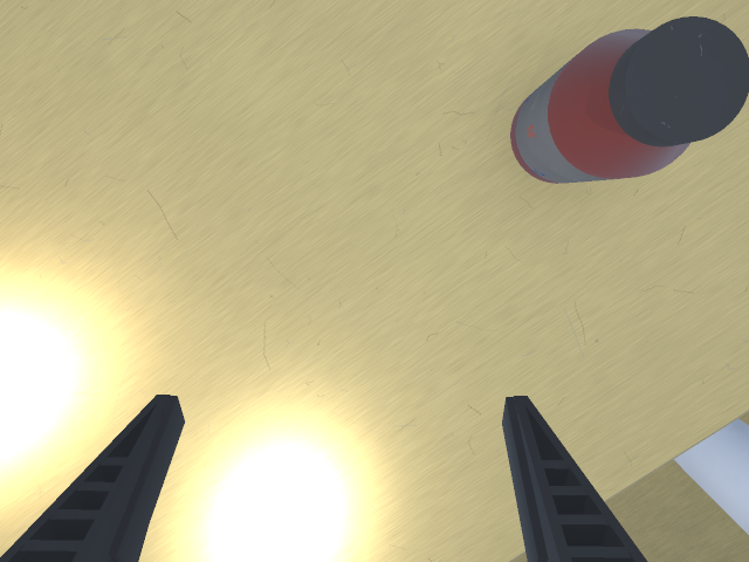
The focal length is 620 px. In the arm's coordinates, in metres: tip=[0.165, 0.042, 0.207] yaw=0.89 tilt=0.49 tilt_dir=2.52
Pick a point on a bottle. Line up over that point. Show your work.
Bottle: at (632, 102)
Where the gripper would land: (383, 281)
Error right in the image: about 0.068 m
Error up in the image: about 0.064 m
Image right, in the arm's axes = (cos(yaw), sin(yaw)) = (cos(0.89), sin(0.89)) = (0.629, 0.777)
Image up, in the arm's axes = (-sin(yaw), cos(yaw)) = (-0.777, 0.629)
Move = error right * image right + error up * image up = 0.068 * (0.629, 0.777) + 0.064 * (-0.777, 0.629) = (-0.007, 0.093) m
New position = tip + move = (0.165, 0.042) + (-0.007, 0.093) = (0.158, 0.135) m
Length of the move = sqrt((-0.007)^2 + 0.093^2) = 0.093 m
Lined up to begin with (within 0.02 m)? 0.093 >= 0.02, so no
